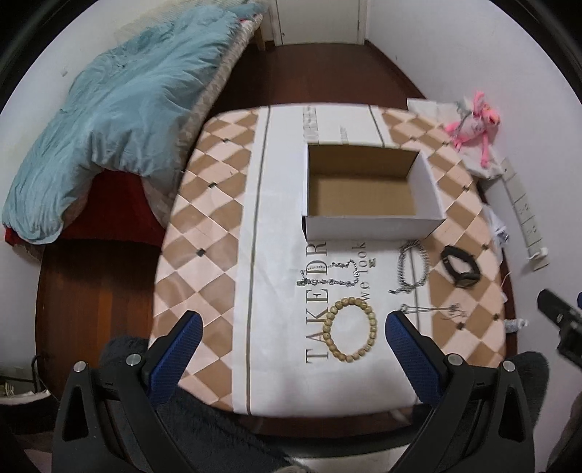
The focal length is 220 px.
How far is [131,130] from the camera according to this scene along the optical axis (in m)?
0.302

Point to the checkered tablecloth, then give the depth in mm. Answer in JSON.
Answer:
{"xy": [204, 233], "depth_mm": 326}

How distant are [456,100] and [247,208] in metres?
1.187

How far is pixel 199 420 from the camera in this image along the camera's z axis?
203 mm

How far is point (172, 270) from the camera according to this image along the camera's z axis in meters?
0.306

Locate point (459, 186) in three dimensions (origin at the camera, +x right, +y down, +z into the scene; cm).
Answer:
(31.5, -11.5, 32.3)

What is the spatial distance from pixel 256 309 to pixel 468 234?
0.357 meters

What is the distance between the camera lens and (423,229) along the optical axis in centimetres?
25.6

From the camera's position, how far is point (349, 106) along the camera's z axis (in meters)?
0.418

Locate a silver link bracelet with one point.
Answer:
(413, 267)

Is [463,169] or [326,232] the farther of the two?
[463,169]

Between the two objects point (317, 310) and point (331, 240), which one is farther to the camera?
point (331, 240)

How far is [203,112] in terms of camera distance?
0.515 m

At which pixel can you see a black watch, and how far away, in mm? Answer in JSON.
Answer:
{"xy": [460, 267], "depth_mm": 272}

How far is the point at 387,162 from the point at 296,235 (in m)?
0.183

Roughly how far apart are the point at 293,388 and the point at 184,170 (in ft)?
1.654

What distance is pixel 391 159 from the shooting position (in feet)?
0.978

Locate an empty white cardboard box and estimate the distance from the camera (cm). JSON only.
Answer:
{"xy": [375, 226], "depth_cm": 25.8}

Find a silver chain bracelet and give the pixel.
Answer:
[329, 277]

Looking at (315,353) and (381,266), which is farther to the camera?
(381,266)

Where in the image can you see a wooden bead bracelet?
(350, 329)

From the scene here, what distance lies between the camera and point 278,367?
0.823 feet

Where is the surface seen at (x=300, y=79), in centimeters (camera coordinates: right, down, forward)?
(5.6, -116.8, 123.1)
